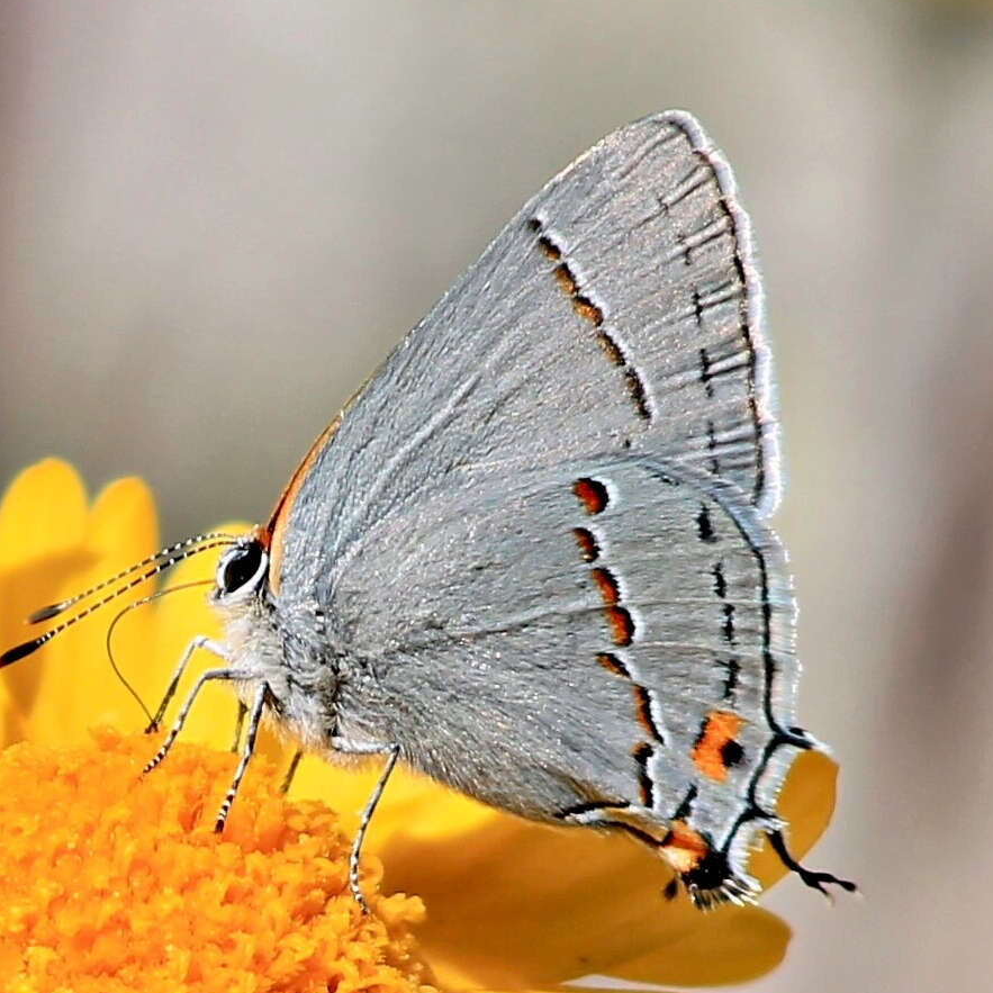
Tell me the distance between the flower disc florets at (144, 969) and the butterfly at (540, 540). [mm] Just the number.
17

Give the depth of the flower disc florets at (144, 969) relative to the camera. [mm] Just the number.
78

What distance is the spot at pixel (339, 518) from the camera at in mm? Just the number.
88

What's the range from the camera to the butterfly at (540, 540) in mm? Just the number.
87

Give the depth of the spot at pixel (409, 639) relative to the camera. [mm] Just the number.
89

